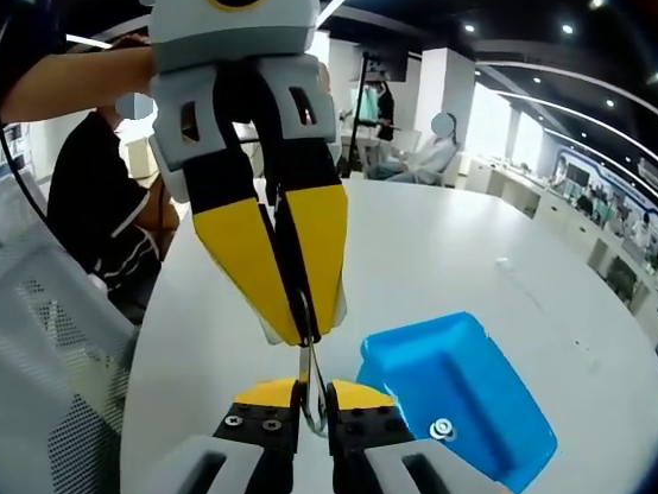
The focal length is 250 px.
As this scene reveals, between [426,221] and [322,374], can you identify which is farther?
[426,221]

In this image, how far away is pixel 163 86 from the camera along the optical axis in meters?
0.076

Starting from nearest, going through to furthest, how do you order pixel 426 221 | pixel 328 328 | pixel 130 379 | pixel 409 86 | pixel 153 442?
pixel 328 328 → pixel 153 442 → pixel 130 379 → pixel 426 221 → pixel 409 86

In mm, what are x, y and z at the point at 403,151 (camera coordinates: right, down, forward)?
(970, -1255, 3016)

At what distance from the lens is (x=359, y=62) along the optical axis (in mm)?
1572

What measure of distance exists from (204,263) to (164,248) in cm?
56.2

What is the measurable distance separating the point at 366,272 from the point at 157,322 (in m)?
0.268

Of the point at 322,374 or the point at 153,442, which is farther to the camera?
the point at 322,374

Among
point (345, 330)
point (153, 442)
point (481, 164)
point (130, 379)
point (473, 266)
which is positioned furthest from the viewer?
point (481, 164)

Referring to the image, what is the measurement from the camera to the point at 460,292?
321 mm

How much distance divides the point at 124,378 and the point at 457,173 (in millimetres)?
4702

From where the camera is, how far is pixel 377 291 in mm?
306

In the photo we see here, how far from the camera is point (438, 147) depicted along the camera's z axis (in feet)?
6.357

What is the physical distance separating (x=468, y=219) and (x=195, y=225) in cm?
67.9

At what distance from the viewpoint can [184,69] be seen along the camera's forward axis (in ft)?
0.266

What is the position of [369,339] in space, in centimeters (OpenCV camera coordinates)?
(3.1, 6.7, 17.4)

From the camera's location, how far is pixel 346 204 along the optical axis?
81 millimetres

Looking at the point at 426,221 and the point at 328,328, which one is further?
the point at 426,221

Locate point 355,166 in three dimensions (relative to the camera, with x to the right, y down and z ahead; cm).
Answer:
(25.3, -75.3, 226.7)

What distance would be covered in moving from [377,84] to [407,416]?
2139 mm

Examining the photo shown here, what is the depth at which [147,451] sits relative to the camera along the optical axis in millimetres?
101

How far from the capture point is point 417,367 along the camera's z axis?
209 millimetres

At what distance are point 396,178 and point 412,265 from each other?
5.724 ft
